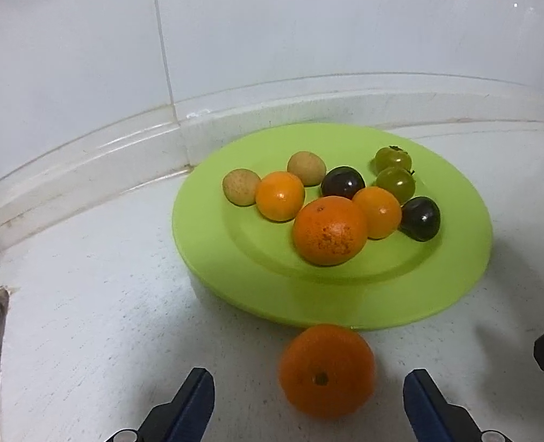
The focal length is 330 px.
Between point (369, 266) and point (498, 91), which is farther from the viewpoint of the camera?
point (498, 91)

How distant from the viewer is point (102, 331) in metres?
0.170

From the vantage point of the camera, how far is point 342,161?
0.272 m

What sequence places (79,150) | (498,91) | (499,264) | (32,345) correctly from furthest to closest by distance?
(498,91) > (79,150) > (499,264) > (32,345)

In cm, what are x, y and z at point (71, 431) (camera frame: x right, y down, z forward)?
(-11.0, 10.0, 12.2)

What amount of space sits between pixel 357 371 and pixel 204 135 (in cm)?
23.5

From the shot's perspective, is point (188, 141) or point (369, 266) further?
point (188, 141)

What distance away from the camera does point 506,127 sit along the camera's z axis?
37.8 cm

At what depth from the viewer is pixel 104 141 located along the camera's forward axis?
25.7 centimetres

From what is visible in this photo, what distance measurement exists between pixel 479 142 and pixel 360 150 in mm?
177

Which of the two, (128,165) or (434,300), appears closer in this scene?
(434,300)

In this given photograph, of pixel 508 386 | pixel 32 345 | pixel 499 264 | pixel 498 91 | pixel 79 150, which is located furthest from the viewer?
pixel 498 91

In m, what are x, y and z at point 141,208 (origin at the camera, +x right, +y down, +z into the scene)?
(-0.107, -0.013, 0.257)

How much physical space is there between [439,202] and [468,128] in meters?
0.214

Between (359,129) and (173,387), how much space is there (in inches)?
10.19

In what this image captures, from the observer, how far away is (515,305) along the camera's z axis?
159mm

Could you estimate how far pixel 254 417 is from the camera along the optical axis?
0.419ft

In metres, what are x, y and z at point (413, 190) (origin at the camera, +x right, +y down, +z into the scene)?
(0.099, -0.025, 0.219)

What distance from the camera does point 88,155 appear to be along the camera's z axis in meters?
0.254

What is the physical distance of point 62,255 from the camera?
22.7 centimetres

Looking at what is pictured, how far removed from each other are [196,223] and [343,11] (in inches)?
9.20

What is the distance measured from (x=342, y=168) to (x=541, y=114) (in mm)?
486

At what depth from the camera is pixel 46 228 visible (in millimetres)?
259
